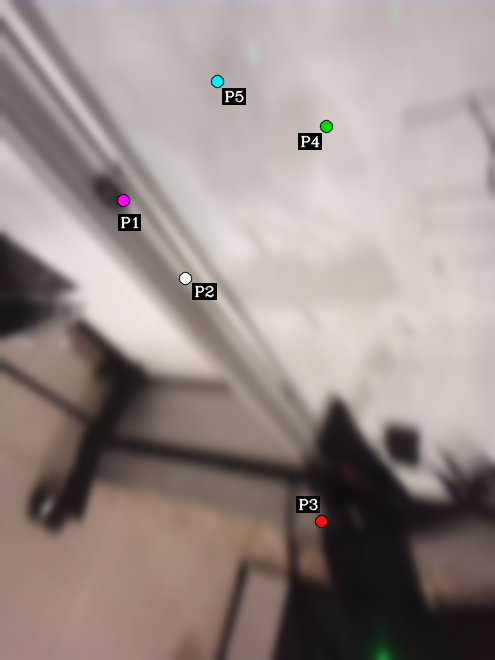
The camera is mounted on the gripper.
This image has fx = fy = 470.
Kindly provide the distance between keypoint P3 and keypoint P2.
33.3 centimeters

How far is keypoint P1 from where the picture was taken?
47.0 centimeters

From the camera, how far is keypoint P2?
56.9 centimeters

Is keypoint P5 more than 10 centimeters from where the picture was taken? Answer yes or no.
yes

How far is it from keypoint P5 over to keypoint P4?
8.8 centimeters

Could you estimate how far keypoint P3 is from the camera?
34.1 centimeters

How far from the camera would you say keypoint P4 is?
35.2 centimeters

